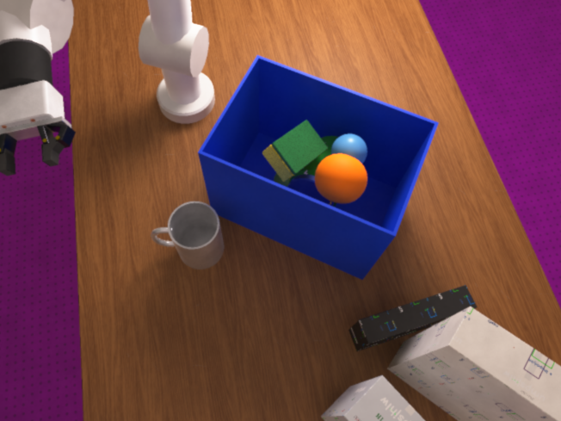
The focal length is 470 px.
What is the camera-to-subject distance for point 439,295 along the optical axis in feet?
2.426

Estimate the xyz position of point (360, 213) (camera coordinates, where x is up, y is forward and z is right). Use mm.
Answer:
(-5, 889, 150)

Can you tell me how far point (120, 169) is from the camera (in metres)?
0.909

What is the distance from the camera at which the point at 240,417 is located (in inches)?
29.27

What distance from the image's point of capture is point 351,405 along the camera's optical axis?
57.0 centimetres

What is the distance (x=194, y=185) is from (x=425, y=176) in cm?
44.8

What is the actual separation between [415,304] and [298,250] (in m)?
0.220

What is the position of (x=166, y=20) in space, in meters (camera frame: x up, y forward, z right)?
(0.306, 0.747, -0.183)

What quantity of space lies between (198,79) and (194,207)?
277 millimetres

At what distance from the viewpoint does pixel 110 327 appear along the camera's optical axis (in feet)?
2.588

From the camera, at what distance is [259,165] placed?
0.921 metres

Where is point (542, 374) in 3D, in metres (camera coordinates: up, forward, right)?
(-0.176, 0.524, 0.281)

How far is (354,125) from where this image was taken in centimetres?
79.8

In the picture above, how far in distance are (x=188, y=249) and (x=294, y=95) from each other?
0.312 meters

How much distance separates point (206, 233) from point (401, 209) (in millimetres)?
362

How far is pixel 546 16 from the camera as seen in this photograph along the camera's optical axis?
2.115m

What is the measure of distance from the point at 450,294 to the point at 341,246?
18.0 centimetres

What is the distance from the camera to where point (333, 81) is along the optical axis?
3.323ft
